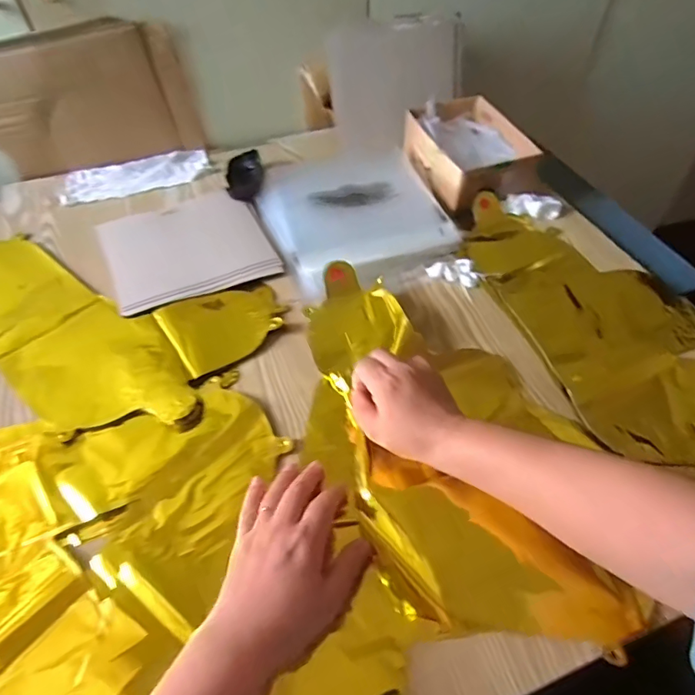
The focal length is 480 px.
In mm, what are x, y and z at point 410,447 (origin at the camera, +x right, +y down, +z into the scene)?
(53, 84, 407)

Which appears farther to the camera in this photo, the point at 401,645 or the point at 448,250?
the point at 448,250

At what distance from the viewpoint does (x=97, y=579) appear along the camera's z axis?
0.378 m

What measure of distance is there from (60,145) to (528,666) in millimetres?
854

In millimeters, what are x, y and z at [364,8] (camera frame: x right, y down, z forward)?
(27, -531, 757)

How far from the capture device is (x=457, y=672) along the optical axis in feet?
1.119

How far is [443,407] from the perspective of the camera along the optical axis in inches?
16.45

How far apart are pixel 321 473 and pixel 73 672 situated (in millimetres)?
224

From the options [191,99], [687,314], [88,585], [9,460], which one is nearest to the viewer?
[88,585]

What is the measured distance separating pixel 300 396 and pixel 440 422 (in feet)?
0.518

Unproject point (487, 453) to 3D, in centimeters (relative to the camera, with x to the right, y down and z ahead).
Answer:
(10.5, 8.0, 36.5)

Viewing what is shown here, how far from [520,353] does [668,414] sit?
0.146 metres

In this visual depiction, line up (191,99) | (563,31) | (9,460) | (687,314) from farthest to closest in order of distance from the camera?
(563,31) → (191,99) → (687,314) → (9,460)

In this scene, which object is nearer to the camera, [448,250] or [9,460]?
[9,460]

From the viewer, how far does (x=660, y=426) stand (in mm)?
465

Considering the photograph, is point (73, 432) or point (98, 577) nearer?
point (98, 577)

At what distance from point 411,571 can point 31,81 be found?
760 millimetres

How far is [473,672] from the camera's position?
13.44 inches

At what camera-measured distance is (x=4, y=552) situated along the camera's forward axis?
39.4 centimetres

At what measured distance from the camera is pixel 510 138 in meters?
0.708

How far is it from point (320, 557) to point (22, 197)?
0.699 metres

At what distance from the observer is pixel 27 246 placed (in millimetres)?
639

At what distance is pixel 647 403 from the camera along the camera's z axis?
471 millimetres
